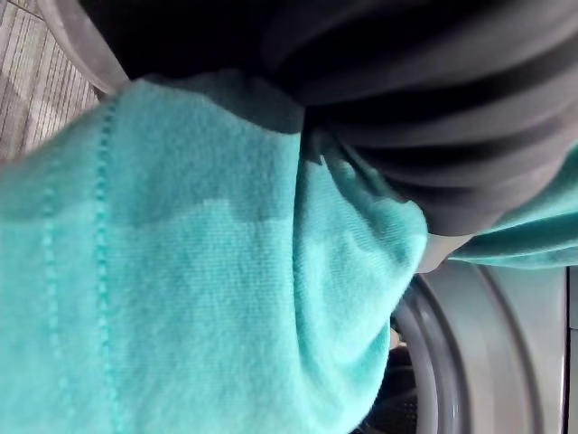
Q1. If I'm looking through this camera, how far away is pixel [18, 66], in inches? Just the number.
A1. 17.9

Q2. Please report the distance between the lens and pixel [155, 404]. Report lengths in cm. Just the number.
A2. 4.9

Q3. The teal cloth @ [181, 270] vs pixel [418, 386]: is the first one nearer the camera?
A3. Yes

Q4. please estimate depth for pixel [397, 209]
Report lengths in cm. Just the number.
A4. 7.2

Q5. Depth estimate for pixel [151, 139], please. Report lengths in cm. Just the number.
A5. 5.2

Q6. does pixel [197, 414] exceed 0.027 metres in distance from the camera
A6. Yes

